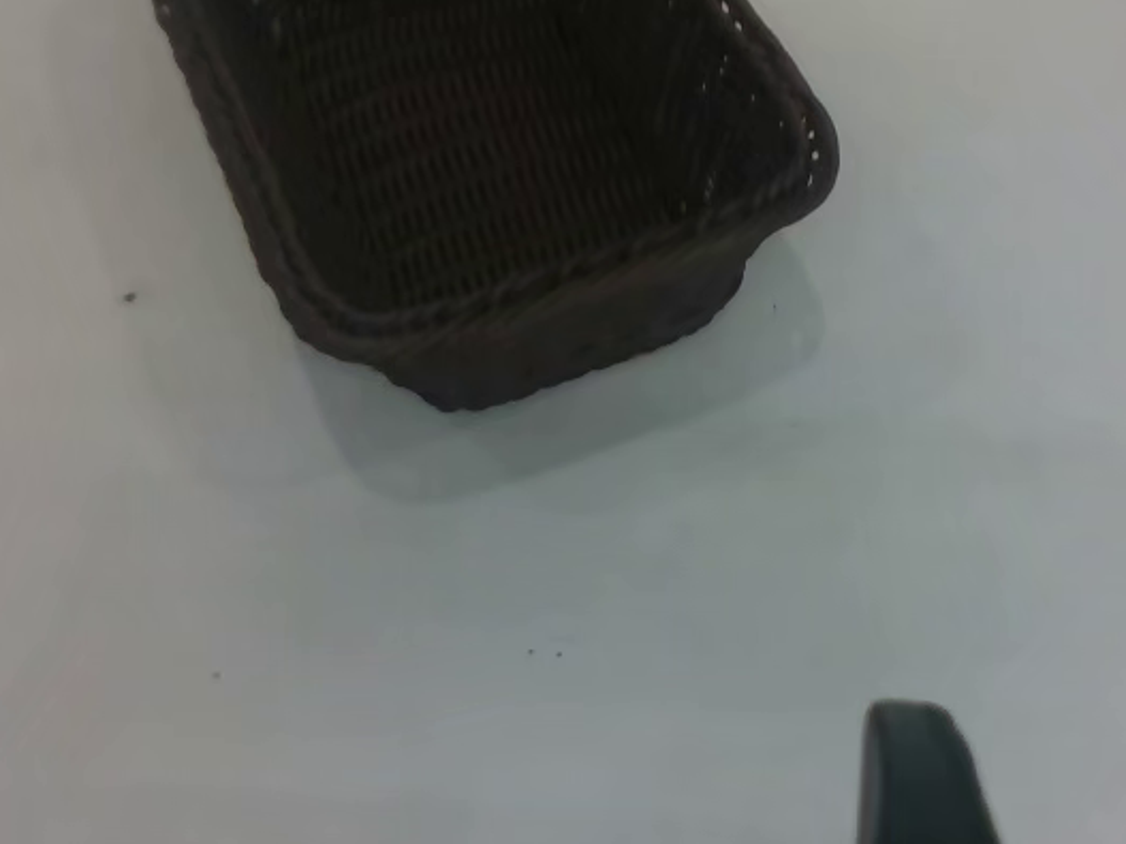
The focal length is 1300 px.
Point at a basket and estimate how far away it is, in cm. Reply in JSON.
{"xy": [505, 165], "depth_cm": 55.7}
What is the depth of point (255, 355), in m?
0.514
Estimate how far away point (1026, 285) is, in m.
0.543
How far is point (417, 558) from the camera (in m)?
0.472
